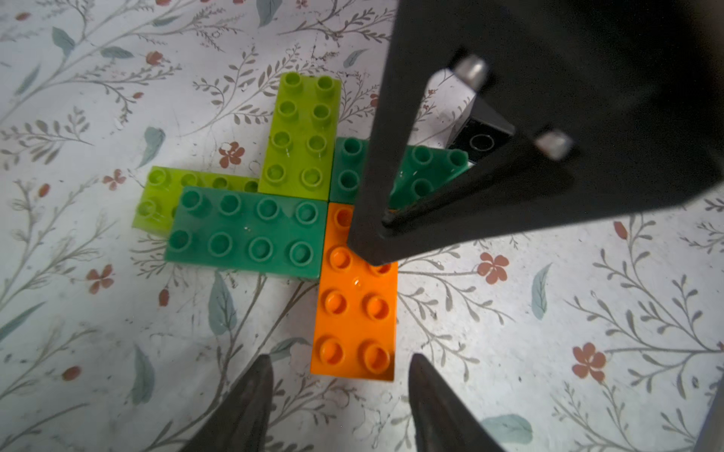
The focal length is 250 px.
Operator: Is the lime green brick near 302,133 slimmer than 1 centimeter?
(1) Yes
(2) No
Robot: (2) No
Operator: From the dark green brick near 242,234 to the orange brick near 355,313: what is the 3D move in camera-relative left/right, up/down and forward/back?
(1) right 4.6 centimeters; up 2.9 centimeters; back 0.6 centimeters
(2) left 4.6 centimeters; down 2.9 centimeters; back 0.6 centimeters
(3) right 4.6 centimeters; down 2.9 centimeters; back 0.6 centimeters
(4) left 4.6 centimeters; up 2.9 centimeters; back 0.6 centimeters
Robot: (3) right 4.6 centimeters; down 2.9 centimeters; back 0.6 centimeters
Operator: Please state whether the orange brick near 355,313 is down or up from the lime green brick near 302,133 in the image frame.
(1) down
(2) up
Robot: (1) down
